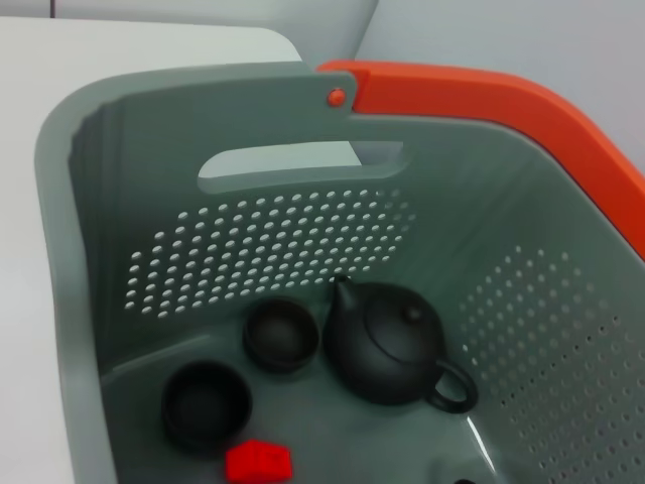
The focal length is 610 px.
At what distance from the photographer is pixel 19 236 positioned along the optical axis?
1.288ft

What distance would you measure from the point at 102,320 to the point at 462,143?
0.206 metres

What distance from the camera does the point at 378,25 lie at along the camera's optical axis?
2.040ft

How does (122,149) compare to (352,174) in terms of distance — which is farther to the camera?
(352,174)

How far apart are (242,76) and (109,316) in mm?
148

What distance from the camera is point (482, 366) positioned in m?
0.395

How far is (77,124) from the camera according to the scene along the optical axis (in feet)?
0.645

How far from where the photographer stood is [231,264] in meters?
0.338

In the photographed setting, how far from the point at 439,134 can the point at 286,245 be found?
0.105 metres

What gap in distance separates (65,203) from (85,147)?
1.40 inches

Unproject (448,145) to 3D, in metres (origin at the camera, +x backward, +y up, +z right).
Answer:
(-0.322, 0.052, 0.063)

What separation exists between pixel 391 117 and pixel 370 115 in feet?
0.040

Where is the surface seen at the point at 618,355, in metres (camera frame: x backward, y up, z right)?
(-0.310, -0.056, 0.146)

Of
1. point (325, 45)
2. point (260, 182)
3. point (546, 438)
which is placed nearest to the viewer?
point (260, 182)

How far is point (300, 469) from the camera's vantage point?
0.350m

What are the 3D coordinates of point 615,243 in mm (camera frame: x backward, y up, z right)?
(-300, 0, 140)

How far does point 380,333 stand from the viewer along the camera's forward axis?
367 mm

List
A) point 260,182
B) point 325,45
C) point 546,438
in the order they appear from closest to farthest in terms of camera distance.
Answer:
point 260,182
point 546,438
point 325,45

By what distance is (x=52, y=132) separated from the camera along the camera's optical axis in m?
0.193

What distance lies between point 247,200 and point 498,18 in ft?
0.938

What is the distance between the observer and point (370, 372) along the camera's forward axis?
36.6 cm
